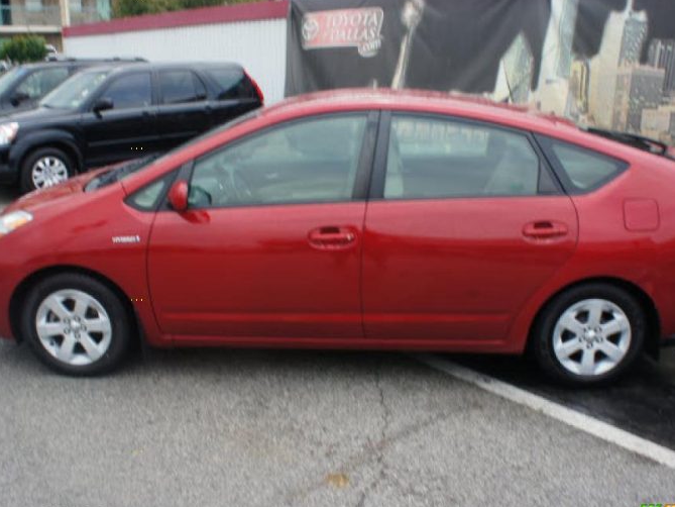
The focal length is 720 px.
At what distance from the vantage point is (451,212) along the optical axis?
12.0ft

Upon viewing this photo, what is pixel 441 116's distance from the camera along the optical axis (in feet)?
12.4

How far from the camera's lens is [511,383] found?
13.0 feet

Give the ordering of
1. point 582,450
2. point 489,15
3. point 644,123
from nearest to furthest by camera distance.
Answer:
point 582,450 < point 644,123 < point 489,15

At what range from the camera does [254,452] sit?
3.27m

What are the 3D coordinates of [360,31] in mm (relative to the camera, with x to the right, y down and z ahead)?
(332, -3170, 10254)

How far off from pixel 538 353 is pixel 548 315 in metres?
0.23

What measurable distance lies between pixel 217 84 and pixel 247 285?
6.73 meters

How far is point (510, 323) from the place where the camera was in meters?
3.77

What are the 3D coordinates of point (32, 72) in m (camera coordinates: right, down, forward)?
(-4.87, -2.89, 11.42)

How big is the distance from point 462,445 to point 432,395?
20.1 inches

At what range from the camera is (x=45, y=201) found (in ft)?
13.2

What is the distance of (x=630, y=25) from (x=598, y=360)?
4.46 meters

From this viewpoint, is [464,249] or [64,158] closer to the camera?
[464,249]

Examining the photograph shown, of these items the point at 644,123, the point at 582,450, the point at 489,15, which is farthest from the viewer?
the point at 489,15

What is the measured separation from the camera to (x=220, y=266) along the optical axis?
3.71m

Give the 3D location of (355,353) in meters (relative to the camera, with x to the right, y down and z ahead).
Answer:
(0.11, 0.60, 4.32)

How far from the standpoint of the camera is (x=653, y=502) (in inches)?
116

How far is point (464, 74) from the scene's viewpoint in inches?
346

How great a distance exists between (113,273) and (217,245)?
58cm

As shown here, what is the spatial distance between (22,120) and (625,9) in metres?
6.82

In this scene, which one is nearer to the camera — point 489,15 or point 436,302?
point 436,302
